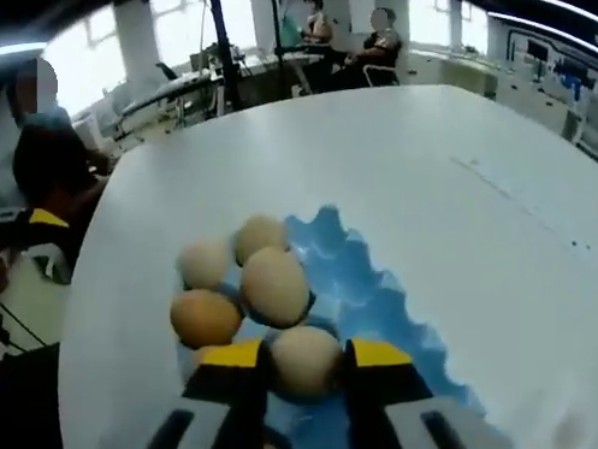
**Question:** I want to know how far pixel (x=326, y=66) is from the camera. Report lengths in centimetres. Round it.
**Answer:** 202 cm

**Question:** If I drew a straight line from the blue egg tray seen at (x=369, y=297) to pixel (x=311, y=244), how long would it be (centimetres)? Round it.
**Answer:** 7 cm

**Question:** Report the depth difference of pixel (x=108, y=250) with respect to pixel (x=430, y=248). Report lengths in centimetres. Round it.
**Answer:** 5 cm

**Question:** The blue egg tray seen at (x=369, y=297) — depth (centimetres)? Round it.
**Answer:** 15 cm

